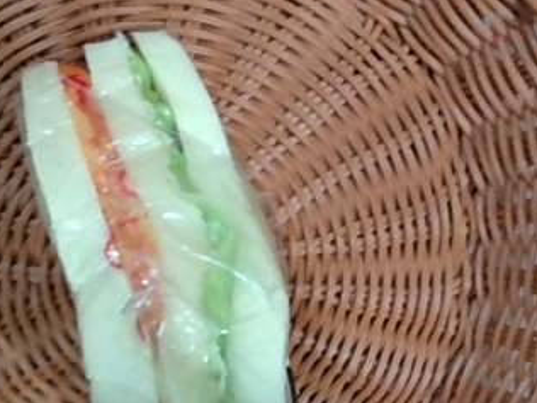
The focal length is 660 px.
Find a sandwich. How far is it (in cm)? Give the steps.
Location: (160, 235)
Opposite edges: (79, 317), (282, 283)
Apparent size = √((282 − 79)² + (317 − 283)²) = 206 px
True size ≈ 4.5 cm
Depth = focal length × true size / apparent size = 660 × 4.5 / 206 = 14.4 cm
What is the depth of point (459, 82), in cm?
21.7
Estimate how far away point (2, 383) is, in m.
0.226
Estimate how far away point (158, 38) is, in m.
0.198
